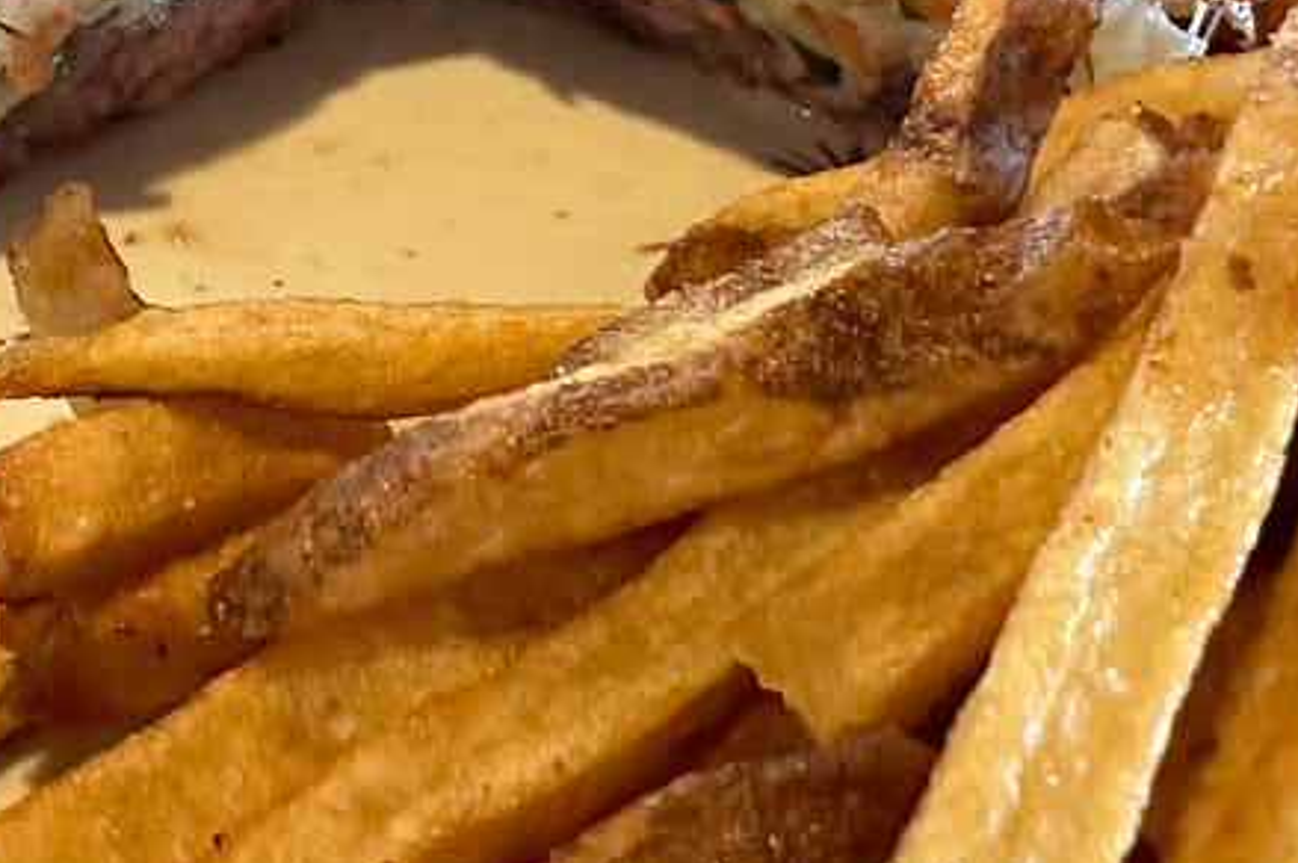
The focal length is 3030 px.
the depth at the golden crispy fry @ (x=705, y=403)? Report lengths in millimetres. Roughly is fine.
233 millimetres
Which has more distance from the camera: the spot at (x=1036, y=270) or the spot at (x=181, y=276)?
the spot at (x=181, y=276)
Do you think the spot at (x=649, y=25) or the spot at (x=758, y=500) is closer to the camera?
the spot at (x=758, y=500)
